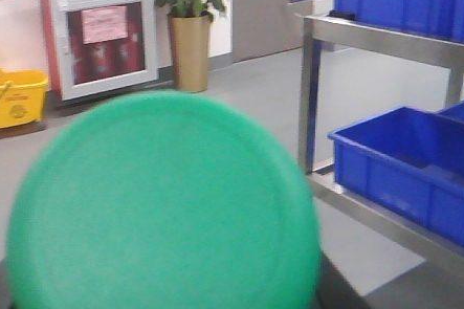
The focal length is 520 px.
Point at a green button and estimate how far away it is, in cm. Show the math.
Pixel: (164, 241)
Edges: (7, 242), (317, 242)
Apparent span = 317 - 7 = 310 px
Physical span ≈ 4.4 cm
Depth = focal length · physical span / apparent span = 520 · 4.4 / 310 = 7.4 cm
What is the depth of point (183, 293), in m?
0.070
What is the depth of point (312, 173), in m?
1.637
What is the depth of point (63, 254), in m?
0.073
